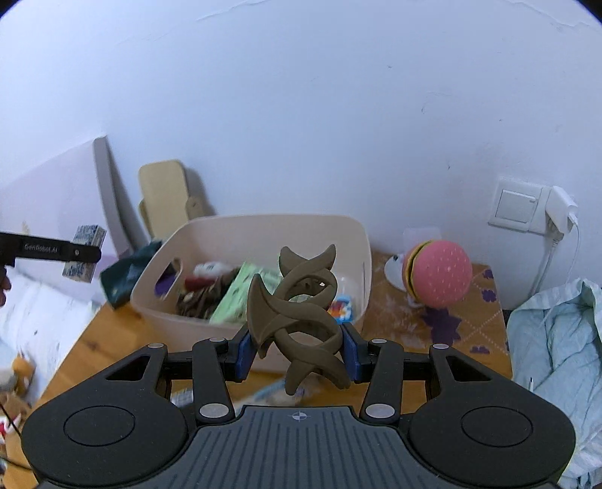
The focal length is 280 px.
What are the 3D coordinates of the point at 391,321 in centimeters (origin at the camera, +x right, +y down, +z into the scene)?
(13.3, 8.1, 38.2)

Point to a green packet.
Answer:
[241,297]

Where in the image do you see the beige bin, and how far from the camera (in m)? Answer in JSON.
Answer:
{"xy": [260, 233], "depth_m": 0.432}

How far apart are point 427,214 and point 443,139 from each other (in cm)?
12.9

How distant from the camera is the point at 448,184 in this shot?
37.5 centimetres

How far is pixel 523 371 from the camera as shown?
1.013 feet

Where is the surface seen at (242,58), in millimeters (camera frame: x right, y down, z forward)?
(-84, -310, 336)

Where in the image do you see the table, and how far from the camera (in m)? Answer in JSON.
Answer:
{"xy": [98, 350], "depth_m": 0.391}

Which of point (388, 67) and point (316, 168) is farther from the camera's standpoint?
point (316, 168)

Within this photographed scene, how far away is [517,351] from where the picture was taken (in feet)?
1.11

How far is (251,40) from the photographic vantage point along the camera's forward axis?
314 mm

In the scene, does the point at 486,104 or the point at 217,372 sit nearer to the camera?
the point at 217,372

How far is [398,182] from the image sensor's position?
0.40 m

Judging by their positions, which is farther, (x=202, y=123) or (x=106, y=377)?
(x=202, y=123)

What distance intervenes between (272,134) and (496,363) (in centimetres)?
47.1

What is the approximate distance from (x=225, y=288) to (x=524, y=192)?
1.531ft

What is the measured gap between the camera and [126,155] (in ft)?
1.68

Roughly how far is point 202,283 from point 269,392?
0.576ft

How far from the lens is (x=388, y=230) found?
46.2cm

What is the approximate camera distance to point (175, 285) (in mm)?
403
